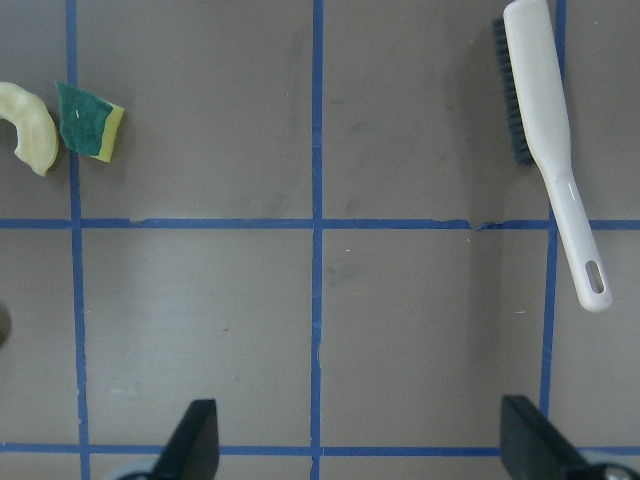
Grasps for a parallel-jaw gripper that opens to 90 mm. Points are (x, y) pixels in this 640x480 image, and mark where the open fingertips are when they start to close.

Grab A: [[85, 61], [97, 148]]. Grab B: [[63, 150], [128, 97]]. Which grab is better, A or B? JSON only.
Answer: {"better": "B", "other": "finger_hits_object"}

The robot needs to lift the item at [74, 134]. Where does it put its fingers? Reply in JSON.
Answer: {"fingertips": [[78, 162], [98, 84]]}

